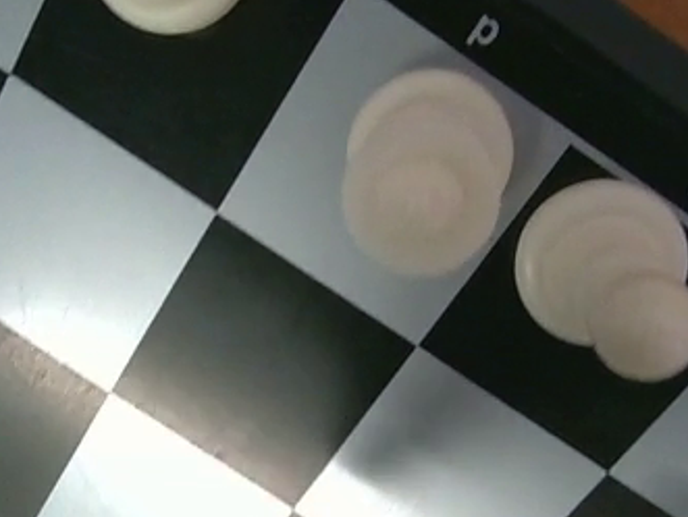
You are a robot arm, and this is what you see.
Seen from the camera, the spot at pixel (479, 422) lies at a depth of 4.3 inches.
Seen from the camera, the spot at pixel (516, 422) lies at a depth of 4.3 inches.
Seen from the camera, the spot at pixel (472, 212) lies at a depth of 2.5 inches.
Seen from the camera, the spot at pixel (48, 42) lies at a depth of 4.1 inches.
